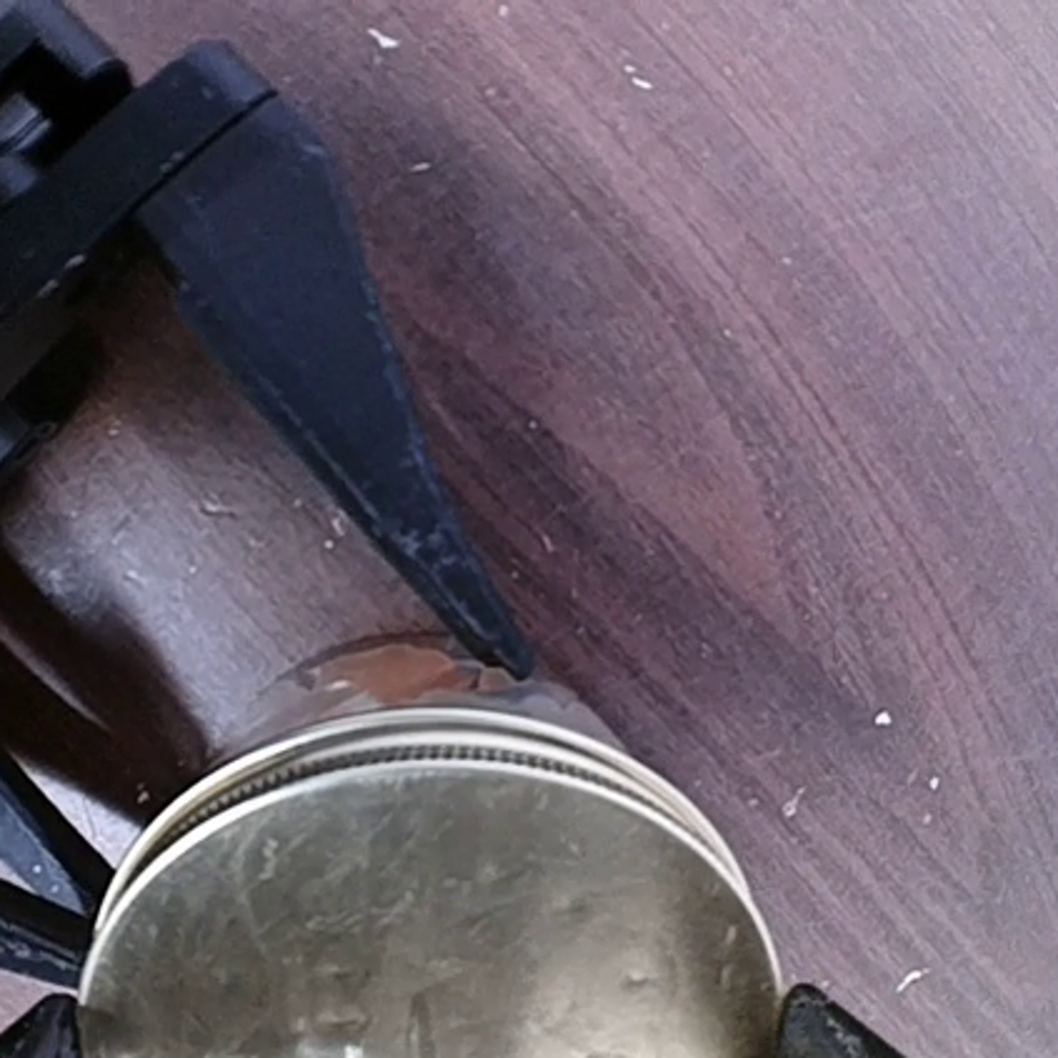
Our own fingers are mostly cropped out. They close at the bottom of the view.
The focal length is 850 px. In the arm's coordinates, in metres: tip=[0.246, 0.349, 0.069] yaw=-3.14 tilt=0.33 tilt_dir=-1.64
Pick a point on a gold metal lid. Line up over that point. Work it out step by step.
Gold metal lid: pixel (446, 969)
Going straight down, the gripper lands at: (431, 1048)
Offset right in the image ~ 0.001 m
Offset up in the image ~ 0.017 m
Image right, in the arm's axes = (cos(yaw), sin(yaw)) = (cos(-3.14), sin(-3.14)) = (-1.000, -0.002)
Image up, in the arm's axes = (-sin(yaw), cos(yaw)) = (0.002, -1.000)
Move = offset right * image right + offset up * image up = 0.001 * (-1.000, -0.002) + 0.017 * (0.002, -1.000) = (-0.001, -0.017) m
New position = tip + move = (0.246, 0.349) + (-0.001, -0.017) = (0.245, 0.332) m
Length of the move = sqrt((-0.001)**2 + (-0.017)**2) = 0.017 m
Lined up already (within 0.02 m)? 0.017 < 0.02, so yes
